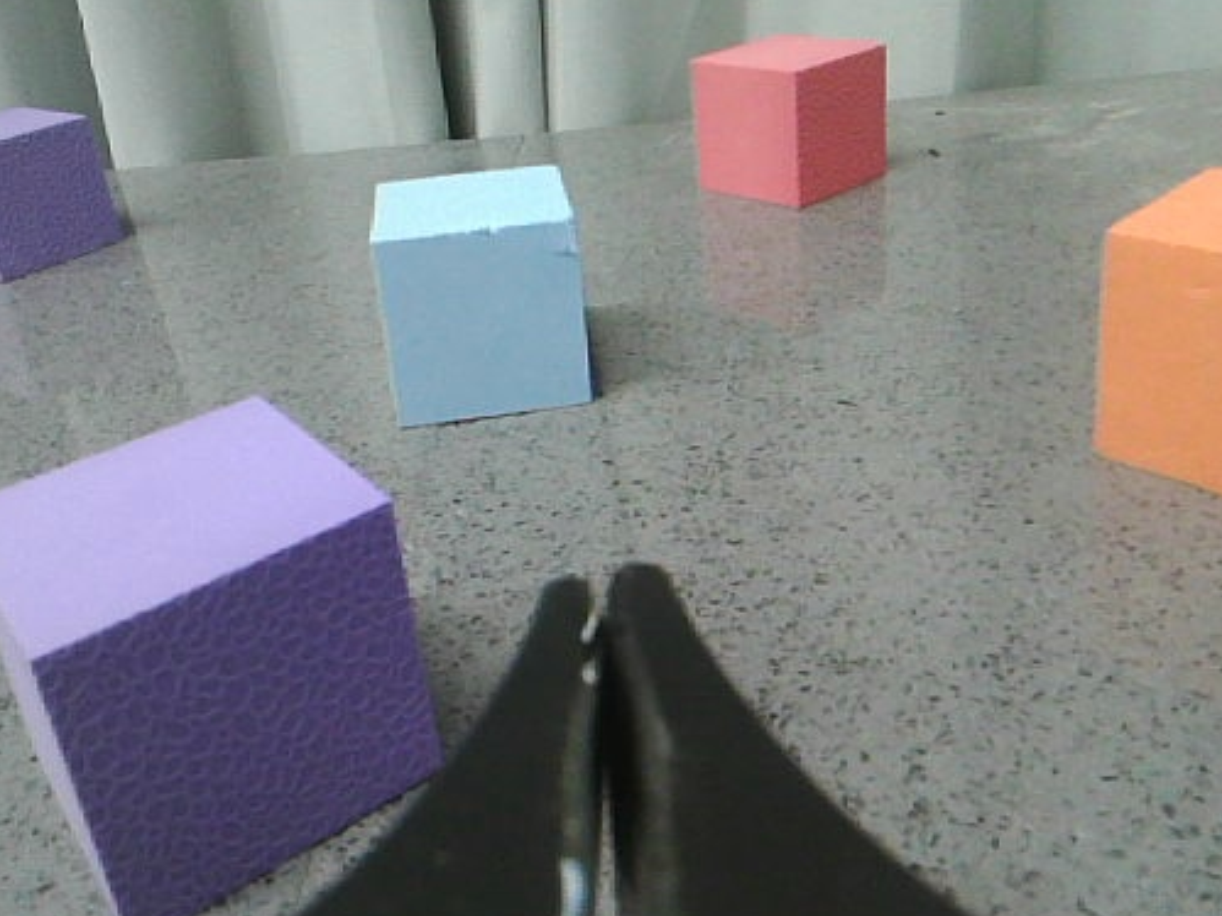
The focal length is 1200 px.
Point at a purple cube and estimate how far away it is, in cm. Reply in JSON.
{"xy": [197, 606], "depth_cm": 19.2}
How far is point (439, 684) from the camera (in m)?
0.257
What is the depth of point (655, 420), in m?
0.358
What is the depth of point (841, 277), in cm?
44.5
